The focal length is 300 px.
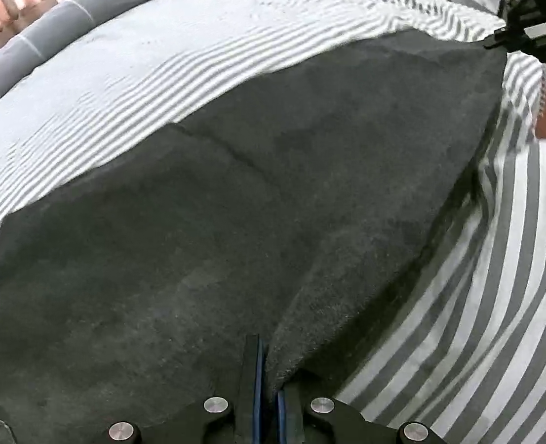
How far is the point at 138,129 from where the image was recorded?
24.7 centimetres

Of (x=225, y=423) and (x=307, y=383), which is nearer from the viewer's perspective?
(x=225, y=423)

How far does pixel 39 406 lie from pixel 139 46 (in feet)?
1.694

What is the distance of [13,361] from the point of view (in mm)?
127

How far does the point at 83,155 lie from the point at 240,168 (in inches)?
6.61

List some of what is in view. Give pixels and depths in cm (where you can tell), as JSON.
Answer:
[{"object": "striped bed", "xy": [535, 306]}, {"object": "pants", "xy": [165, 247], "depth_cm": 16.6}]

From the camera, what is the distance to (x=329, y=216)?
0.525 ft

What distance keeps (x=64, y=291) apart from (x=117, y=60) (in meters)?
0.413

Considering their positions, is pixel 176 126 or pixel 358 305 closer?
pixel 358 305

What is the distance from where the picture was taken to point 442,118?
202 millimetres

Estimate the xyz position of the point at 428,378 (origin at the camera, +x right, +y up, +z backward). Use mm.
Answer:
(72, -69, -113)

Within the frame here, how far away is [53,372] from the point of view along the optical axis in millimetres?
126

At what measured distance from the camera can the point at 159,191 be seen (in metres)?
0.187

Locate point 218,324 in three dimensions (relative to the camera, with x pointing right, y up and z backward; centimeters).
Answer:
(-2.5, -4.7, -13.4)

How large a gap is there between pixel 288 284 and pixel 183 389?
0.231ft

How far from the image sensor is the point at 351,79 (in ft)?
0.799

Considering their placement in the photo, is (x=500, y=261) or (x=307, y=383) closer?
(x=307, y=383)

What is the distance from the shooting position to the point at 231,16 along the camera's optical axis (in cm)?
43.0
